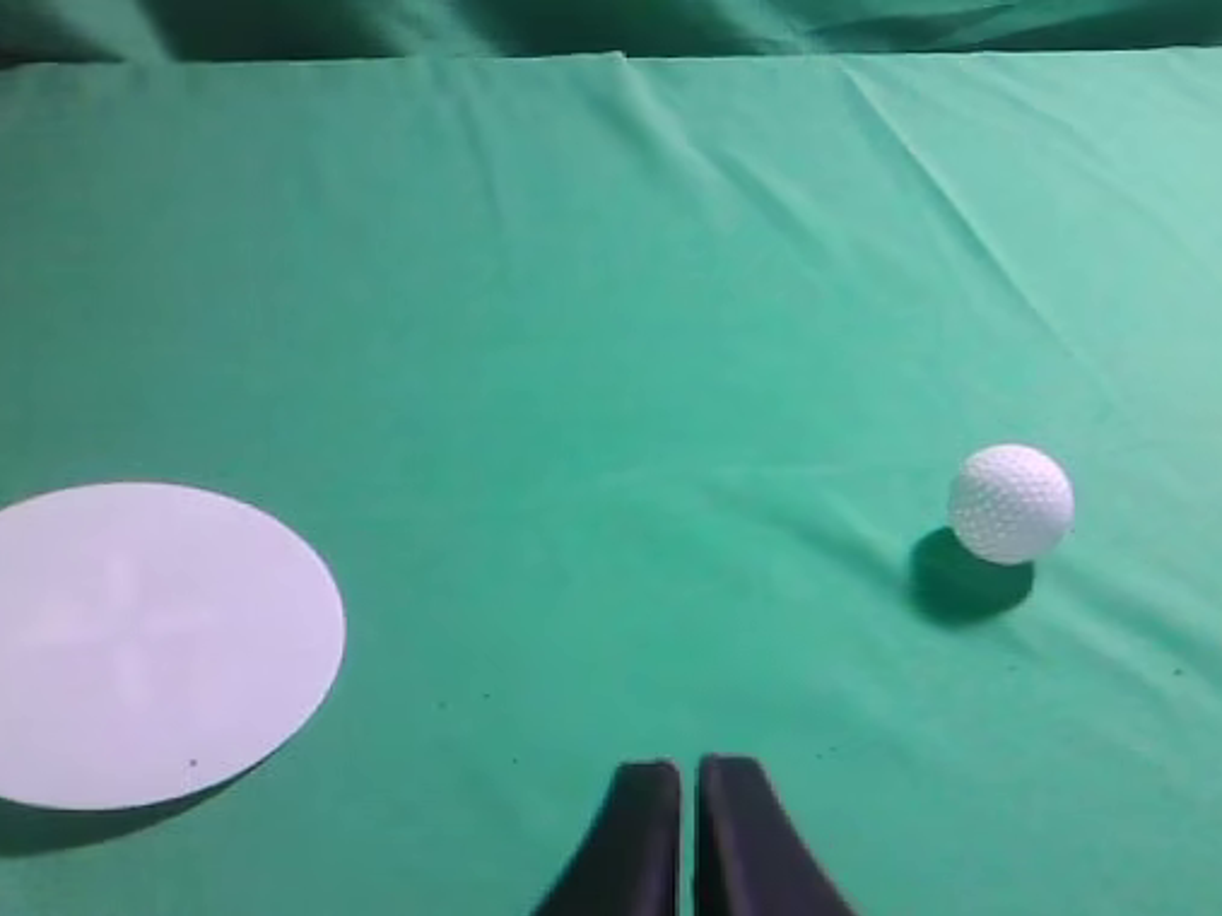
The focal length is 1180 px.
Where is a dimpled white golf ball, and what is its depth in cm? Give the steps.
Position in the image: (1008, 505)
Endpoints: (950, 506), (1073, 506)
Size in the image = 1073 - 950 = 123 px
Physical size ≈ 3.8 cm
Distance = focal length · physical size / size in the image = 1180 · 3.8 / 123 = 36.5 cm
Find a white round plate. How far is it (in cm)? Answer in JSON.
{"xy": [121, 639], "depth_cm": 33.5}
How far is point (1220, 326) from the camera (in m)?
0.523
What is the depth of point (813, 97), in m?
0.661
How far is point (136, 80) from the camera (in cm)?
60.1
